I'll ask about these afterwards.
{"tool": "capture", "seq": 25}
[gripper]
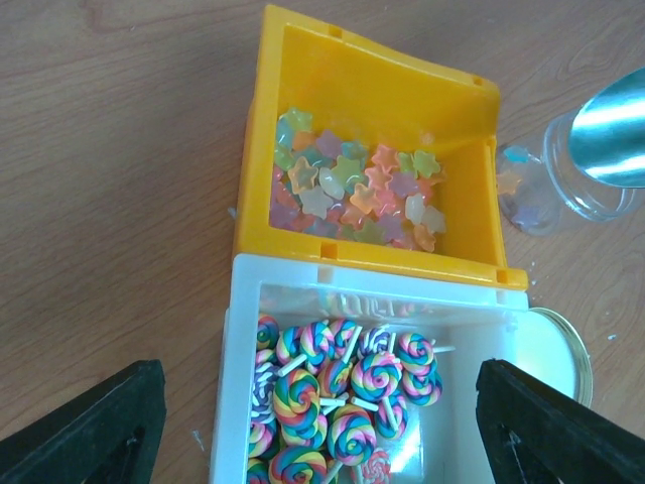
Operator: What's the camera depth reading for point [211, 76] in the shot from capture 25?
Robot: 0.247 meters
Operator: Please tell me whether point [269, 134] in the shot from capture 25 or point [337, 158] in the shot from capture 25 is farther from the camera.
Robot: point [337, 158] in the shot from capture 25
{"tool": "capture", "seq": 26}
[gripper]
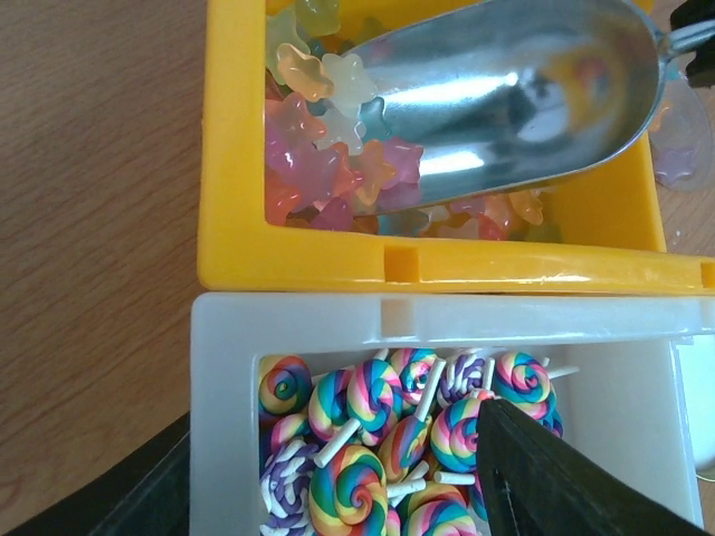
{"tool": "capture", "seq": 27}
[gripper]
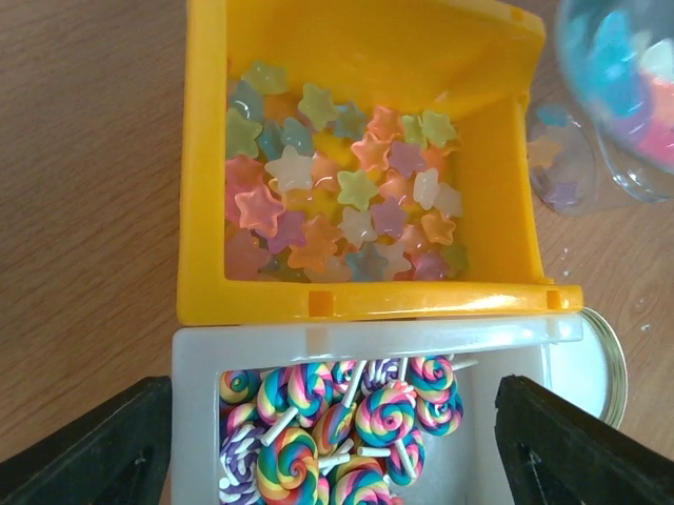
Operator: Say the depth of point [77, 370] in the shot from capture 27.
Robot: 0.150 meters
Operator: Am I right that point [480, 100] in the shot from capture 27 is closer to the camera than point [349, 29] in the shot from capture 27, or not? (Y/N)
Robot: N
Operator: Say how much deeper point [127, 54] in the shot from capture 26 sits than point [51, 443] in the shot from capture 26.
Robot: 0.023 meters
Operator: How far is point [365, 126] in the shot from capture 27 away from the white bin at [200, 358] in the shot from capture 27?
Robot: 0.153 meters
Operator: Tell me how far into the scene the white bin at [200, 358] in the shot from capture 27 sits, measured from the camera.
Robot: 0.095 meters
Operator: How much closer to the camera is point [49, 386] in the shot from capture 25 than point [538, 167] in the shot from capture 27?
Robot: 0.088 meters
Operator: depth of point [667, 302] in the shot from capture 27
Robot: 0.314 meters
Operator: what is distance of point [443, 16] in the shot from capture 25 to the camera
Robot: 0.350 meters
